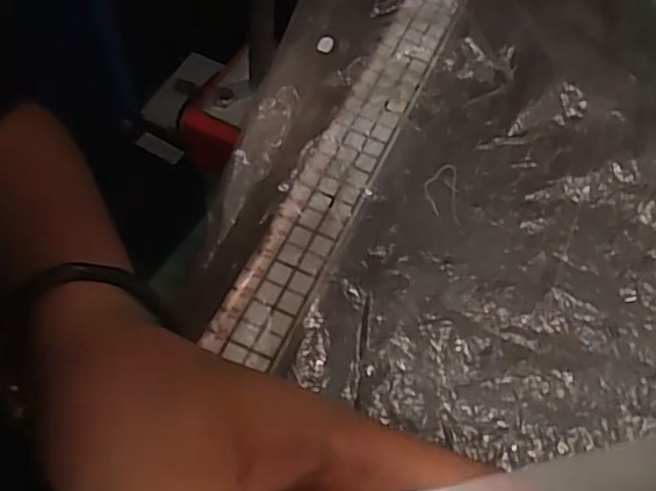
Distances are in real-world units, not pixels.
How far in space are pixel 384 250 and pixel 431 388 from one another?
0.06 meters

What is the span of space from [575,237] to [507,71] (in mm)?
101

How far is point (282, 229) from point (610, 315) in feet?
0.47

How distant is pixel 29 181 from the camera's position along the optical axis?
12.86 inches

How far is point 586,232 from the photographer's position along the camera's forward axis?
0.29m

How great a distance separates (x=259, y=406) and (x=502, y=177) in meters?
0.18

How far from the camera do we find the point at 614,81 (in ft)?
1.12

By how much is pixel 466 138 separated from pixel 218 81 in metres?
0.13

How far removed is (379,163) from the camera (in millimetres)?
305

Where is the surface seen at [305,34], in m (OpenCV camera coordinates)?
(-0.011, -0.114, 0.347)

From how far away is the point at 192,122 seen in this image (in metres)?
0.34

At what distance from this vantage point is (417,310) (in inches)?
10.61

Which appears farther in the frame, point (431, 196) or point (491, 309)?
point (431, 196)

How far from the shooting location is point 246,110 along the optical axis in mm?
331

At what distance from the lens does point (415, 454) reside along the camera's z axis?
0.589ft

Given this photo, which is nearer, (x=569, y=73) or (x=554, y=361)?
(x=554, y=361)

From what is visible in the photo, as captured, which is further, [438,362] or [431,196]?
[431,196]

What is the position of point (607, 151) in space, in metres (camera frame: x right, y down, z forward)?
(0.138, -0.047, 0.314)

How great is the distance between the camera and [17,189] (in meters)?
0.33

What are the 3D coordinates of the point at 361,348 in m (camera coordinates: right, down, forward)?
(0.014, 0.040, 0.255)

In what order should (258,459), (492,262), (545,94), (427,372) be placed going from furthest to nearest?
1. (545,94)
2. (492,262)
3. (427,372)
4. (258,459)

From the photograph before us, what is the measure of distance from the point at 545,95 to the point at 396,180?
0.10 m

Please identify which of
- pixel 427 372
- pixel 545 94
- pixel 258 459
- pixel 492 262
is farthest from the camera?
pixel 545 94
